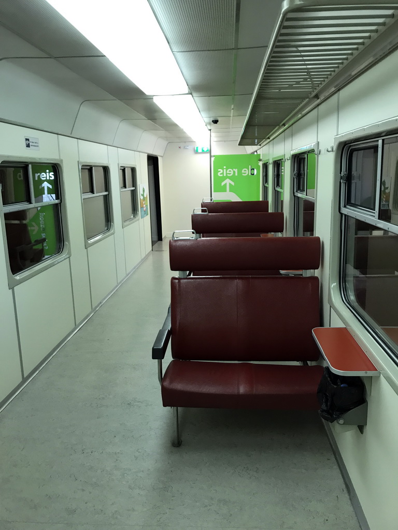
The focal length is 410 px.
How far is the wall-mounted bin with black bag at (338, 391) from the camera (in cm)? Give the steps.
Edge pixels: (327, 367), (327, 421)
Actual span ≈ 28.0 cm
Span in pixels = 421 − 367 = 54 px
Distance = focal length × actual span ÷ span in pixels = 410 × 28.0 ÷ 54 = 212.6 cm
